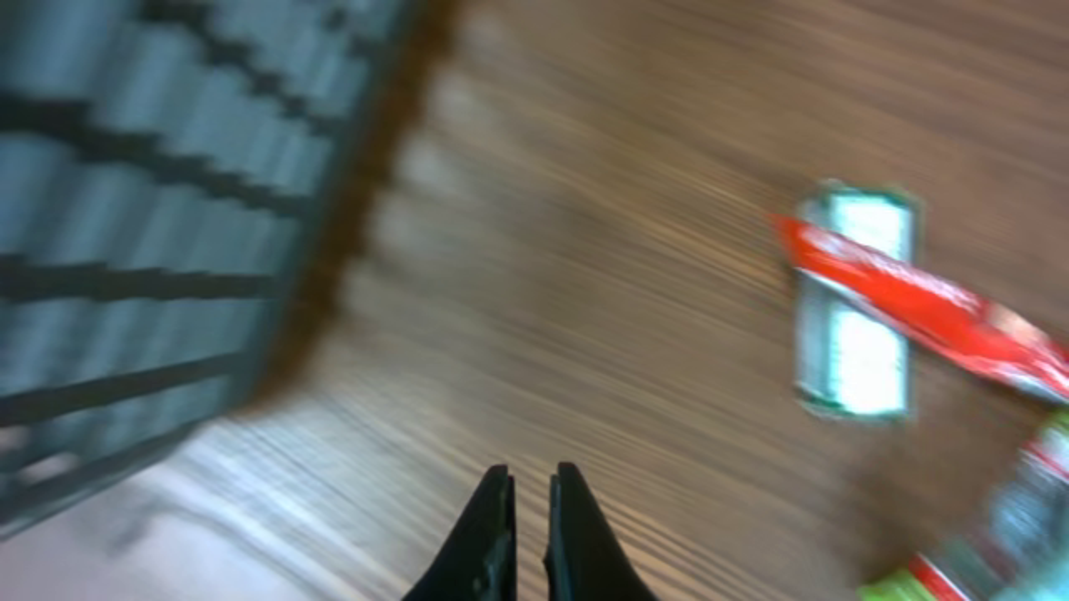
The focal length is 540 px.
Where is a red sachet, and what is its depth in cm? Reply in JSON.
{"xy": [947, 318], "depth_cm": 21.8}
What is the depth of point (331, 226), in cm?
28.0
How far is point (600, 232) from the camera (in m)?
0.27
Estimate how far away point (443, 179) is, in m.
0.28
